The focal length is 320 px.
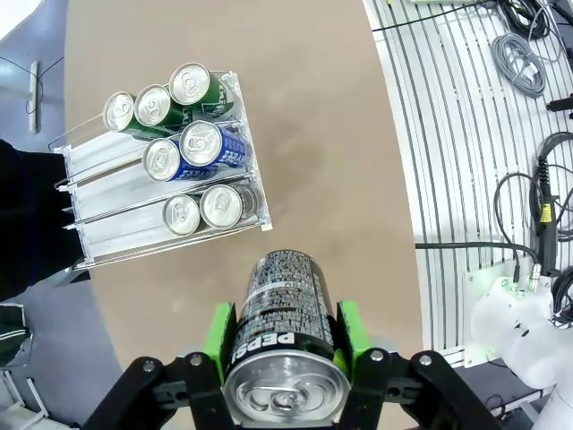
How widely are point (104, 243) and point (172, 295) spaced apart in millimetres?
164

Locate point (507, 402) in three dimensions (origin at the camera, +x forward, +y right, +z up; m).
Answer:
(1.307, 1.253, -1.064)

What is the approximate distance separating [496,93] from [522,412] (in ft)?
6.021

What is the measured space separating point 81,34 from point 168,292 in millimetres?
563

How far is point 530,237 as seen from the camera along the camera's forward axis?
0.559 meters

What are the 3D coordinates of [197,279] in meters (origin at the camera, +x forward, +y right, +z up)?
(0.516, -0.152, -0.105)

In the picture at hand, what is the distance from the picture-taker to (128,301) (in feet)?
1.767

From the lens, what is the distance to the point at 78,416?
1722 millimetres

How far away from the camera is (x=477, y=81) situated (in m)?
0.541

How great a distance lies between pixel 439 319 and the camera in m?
0.603

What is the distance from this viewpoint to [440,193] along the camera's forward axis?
1.897ft

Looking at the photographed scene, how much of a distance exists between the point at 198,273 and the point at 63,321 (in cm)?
180.4

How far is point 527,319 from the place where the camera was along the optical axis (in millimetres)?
431

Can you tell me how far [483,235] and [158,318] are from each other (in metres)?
0.657

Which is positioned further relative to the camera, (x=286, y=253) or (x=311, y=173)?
(x=311, y=173)

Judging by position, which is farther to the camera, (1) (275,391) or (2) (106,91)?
(2) (106,91)

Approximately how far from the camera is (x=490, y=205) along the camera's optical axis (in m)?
0.567

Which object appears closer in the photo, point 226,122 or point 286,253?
point 286,253

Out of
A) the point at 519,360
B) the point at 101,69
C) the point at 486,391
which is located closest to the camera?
the point at 519,360

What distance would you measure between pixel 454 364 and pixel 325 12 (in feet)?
2.481

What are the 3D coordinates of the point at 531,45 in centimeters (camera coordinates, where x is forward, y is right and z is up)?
(50.0, 55.1, 38.9)

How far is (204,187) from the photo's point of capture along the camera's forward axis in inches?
18.73

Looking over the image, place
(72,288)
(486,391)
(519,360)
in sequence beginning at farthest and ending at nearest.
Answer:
(72,288)
(486,391)
(519,360)
